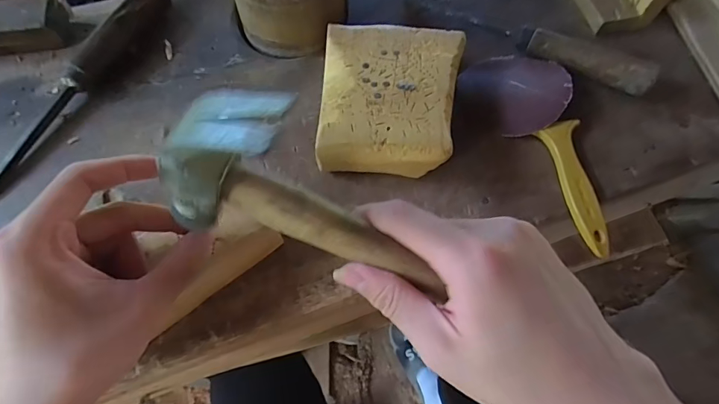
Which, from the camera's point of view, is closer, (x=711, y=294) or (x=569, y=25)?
(x=569, y=25)

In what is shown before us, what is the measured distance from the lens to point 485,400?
7.69 inches

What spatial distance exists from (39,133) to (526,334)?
395mm

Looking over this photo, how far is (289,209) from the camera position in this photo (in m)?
0.200

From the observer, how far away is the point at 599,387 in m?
0.184

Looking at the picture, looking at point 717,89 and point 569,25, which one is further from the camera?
point 569,25

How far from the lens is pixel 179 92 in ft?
1.248

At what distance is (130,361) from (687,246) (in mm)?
1228

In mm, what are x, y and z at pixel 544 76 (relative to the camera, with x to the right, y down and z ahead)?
(160, -109, 366)

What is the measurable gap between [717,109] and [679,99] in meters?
0.030

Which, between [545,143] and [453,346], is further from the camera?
[545,143]

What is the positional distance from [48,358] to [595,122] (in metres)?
0.407

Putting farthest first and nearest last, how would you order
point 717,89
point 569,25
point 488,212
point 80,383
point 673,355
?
point 673,355, point 569,25, point 717,89, point 488,212, point 80,383

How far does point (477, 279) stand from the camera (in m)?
0.182

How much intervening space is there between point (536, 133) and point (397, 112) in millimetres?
124

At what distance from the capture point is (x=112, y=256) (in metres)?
0.253

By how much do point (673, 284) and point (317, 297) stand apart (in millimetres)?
1115

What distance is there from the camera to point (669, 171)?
1.140ft

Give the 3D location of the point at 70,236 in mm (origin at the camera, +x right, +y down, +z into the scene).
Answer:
(-148, 18, 216)

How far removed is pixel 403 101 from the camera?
1.066 feet

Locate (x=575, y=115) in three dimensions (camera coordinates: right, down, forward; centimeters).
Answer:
(18.1, -7.2, 35.4)

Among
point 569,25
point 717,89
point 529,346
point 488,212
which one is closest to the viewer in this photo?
point 529,346

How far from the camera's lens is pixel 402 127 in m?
0.314
